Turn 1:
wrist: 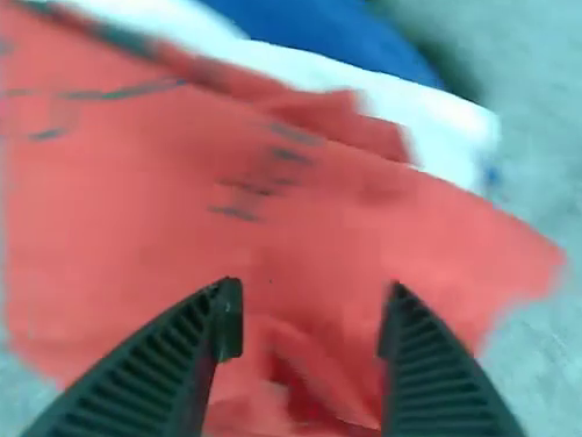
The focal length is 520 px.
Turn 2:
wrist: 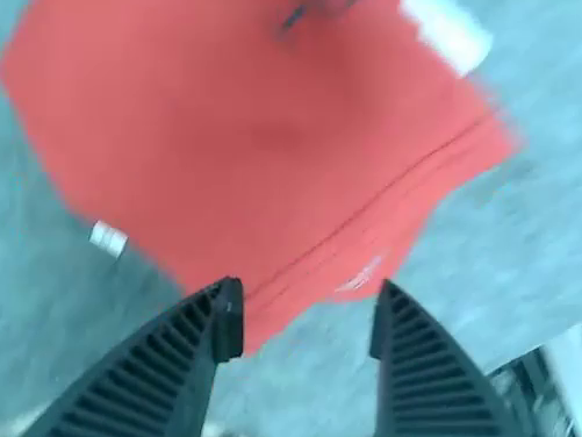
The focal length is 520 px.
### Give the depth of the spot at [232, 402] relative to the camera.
Roughly 10.8 inches.

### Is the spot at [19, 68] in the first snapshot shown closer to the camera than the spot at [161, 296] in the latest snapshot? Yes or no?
Yes.

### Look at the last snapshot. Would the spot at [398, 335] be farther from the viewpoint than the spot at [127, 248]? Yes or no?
No.

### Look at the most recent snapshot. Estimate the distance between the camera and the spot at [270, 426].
Roughly 11.0 inches.

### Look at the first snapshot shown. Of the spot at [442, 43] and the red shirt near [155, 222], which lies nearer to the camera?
The red shirt near [155, 222].

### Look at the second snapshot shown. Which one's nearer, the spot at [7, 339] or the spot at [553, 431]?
The spot at [7, 339].

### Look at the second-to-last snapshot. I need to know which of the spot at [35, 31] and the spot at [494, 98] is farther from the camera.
The spot at [494, 98].

